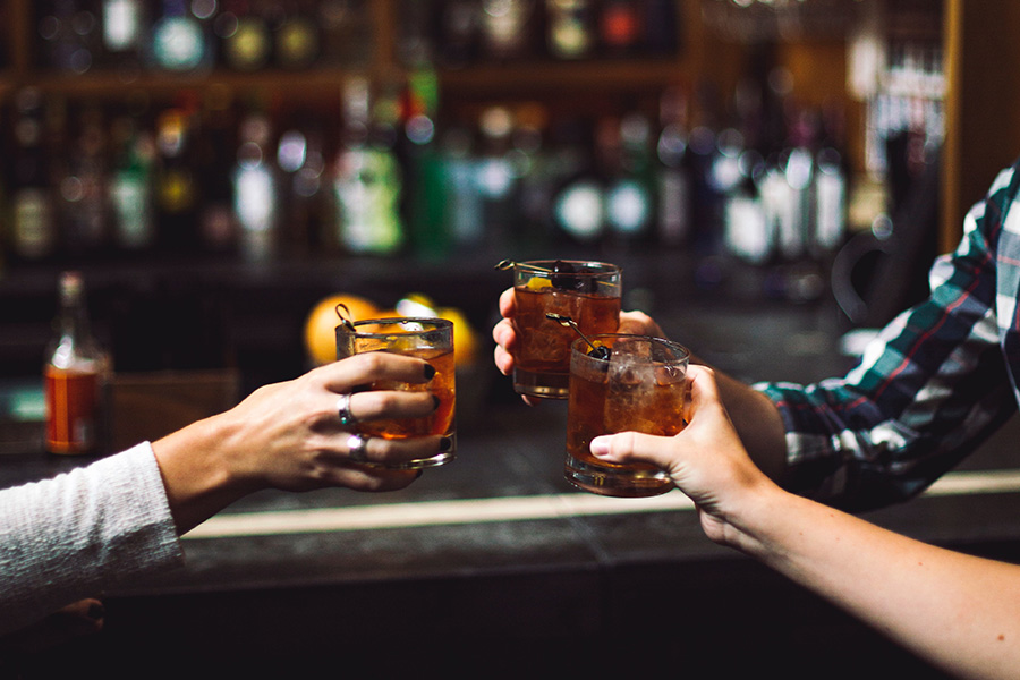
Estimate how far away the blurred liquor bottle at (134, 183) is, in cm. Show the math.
Edges: (131, 117), (131, 249)
Actual span ≈ 35.3 cm
Apparent span = 249 - 117 = 132 px
Focal length ≈ 1000 px
Depth = focal length · actual span / apparent span = 1000 · 35.3 / 132 = 267.4 cm
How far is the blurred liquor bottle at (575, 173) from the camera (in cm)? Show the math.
Edges: (575, 120), (581, 241)
Actual span ≈ 34.0 cm
Apparent span = √((581 - 575)² + (241 - 120)²) = 121 px
Depth = focal length · actual span / apparent span = 1000 · 34.0 / 121 = 281.0 cm
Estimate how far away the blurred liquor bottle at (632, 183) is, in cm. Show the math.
Edges: (630, 114), (630, 239)
Actual span ≈ 35.1 cm
Apparent span = 239 - 114 = 125 px
Depth = focal length · actual span / apparent span = 1000 · 35.1 / 125 = 280.8 cm
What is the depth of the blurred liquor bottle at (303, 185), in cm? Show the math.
Edges: (300, 114), (302, 256)
Actual span ≈ 39.8 cm
Apparent span = √((302 - 300)² + (256 - 114)²) = 142 px
Depth = focal length · actual span / apparent span = 1000 · 39.8 / 142 = 280.3 cm
